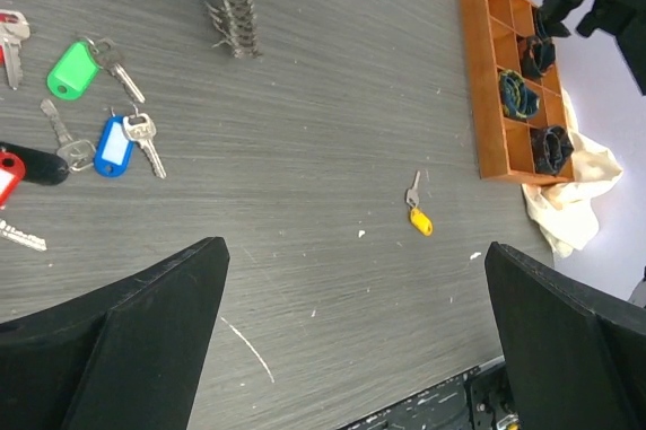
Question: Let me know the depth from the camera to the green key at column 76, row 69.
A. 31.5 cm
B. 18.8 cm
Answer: A.

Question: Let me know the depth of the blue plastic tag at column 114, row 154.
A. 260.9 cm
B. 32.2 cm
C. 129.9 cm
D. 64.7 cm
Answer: B.

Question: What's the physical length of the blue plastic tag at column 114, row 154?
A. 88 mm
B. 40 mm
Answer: B.

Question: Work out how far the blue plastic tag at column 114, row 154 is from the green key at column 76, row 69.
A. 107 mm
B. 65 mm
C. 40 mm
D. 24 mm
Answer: B.

